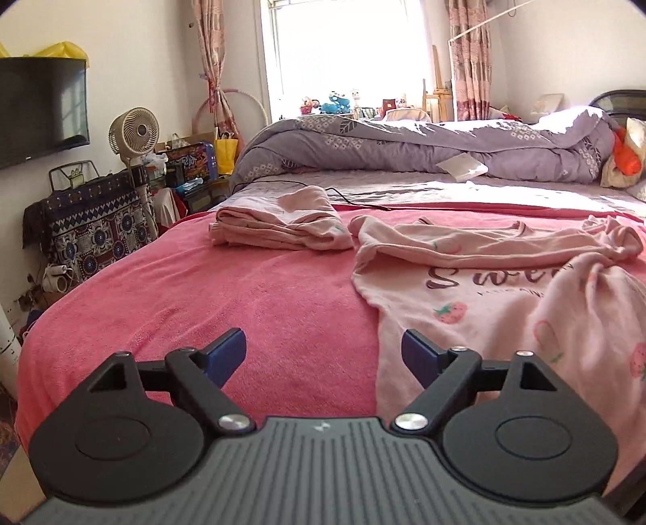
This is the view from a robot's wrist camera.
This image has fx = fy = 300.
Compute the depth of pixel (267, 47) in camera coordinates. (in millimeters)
2248 mm
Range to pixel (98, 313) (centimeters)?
25.5 cm
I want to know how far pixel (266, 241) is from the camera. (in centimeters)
41.5 cm
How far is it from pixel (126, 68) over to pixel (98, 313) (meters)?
2.129 m
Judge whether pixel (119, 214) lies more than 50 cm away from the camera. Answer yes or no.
yes
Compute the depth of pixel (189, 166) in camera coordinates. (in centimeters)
188.9 cm
